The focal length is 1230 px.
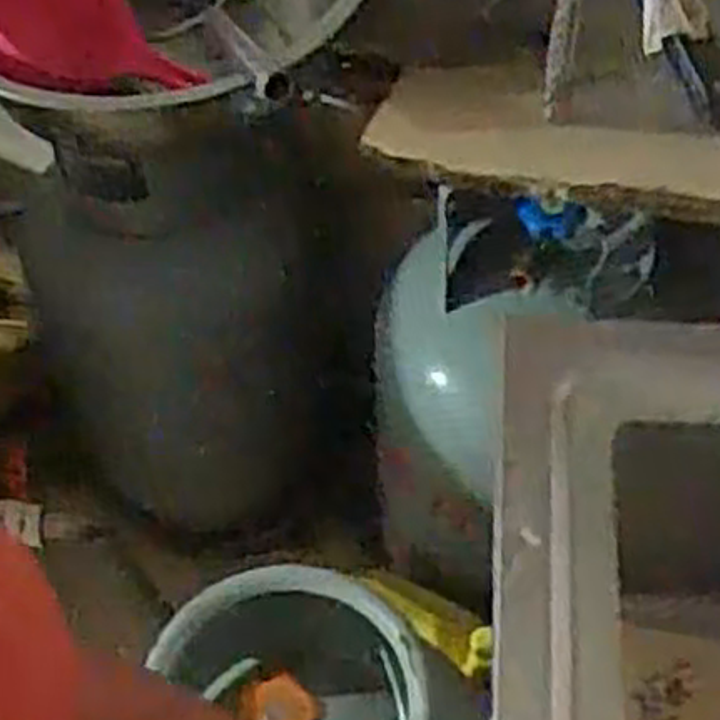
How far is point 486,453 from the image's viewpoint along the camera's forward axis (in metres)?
1.147

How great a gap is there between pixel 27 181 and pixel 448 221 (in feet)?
2.323

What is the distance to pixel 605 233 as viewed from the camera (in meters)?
1.047

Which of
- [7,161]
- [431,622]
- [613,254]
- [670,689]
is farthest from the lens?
[7,161]

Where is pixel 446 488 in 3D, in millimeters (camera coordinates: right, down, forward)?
(84, 125, 1202)

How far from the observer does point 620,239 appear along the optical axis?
3.442 ft

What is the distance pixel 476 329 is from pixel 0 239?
845mm

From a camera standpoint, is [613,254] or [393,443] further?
[393,443]

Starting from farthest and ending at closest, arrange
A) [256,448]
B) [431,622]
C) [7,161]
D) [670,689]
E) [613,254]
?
[7,161]
[256,448]
[431,622]
[613,254]
[670,689]

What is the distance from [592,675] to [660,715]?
0.149 metres

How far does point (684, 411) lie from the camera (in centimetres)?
78.8

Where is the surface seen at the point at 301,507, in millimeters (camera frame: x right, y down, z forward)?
(-63, 157, 1316)

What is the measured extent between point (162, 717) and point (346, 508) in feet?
3.154

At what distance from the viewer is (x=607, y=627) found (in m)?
0.784

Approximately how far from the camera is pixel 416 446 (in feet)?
3.928

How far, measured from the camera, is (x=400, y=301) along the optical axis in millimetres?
1185

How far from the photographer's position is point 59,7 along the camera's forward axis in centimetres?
108.4

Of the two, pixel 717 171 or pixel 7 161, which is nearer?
pixel 717 171

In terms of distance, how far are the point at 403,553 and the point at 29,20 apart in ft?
2.132

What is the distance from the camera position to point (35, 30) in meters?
1.106

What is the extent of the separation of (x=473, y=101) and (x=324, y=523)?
479 mm

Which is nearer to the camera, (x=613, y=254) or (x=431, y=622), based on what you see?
(x=613, y=254)

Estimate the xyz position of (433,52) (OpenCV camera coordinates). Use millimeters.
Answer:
(67, -280, 1116)
